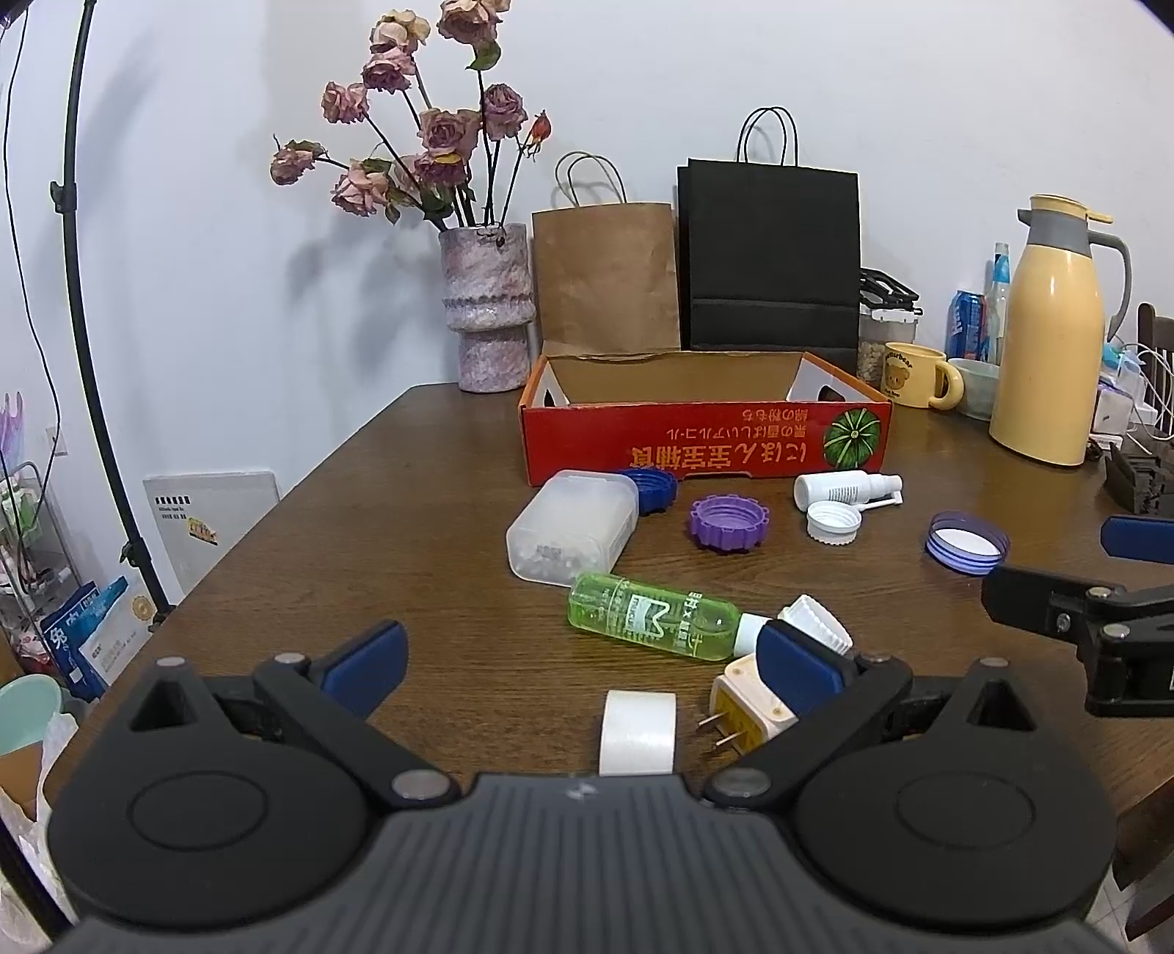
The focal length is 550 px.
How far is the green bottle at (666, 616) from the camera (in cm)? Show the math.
Physical size ≈ 3.0 cm
Endpoints: (659, 649), (672, 591)
Size in pixels = √((672 − 659)² + (649 − 591)²) = 59 px
Distance from the camera = focal length × physical size / size in pixels = 550 × 3.0 / 59 = 28.0 cm
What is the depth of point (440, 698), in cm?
25.2
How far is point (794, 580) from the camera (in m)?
0.33
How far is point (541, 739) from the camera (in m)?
0.23
